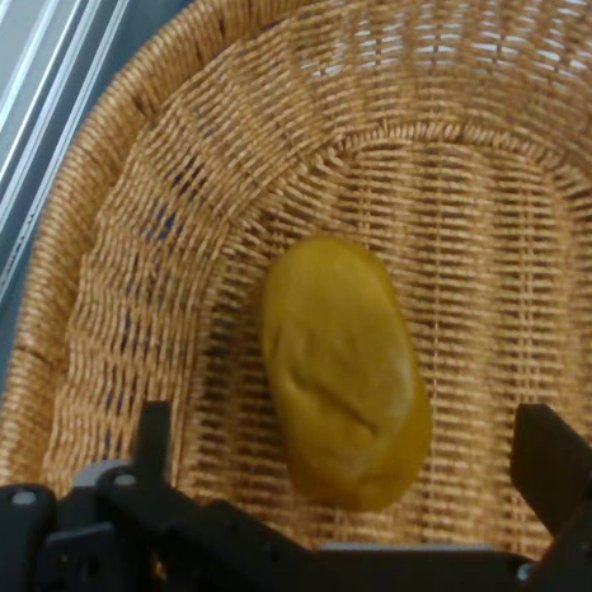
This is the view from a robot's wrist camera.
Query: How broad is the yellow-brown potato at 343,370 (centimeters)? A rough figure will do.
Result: approximately 5 cm
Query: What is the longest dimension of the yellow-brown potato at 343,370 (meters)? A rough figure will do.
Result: approximately 0.09 m
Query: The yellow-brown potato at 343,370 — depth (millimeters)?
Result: approximately 234 mm
